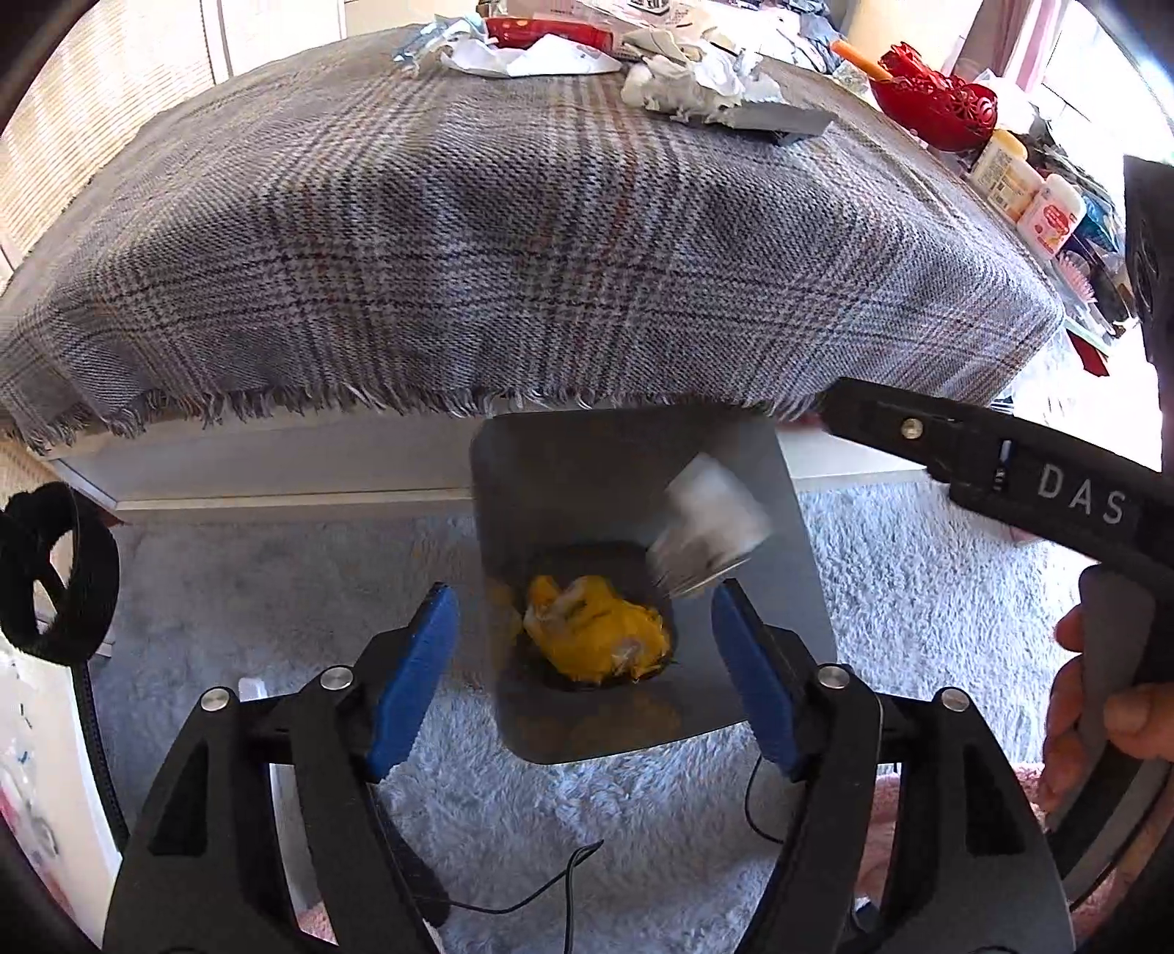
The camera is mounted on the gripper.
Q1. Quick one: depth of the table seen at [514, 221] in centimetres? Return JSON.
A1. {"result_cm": 15.1}

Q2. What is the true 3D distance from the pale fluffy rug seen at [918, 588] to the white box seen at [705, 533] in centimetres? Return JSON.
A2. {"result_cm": 48.8}

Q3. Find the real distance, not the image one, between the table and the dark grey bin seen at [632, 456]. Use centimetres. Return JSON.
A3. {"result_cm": 14.9}

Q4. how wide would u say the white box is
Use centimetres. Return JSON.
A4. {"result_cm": 5.4}

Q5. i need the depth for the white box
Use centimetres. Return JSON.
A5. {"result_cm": 24.7}

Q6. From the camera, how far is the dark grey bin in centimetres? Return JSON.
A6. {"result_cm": 26.1}

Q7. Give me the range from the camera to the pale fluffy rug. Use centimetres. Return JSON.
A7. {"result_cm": 49.6}

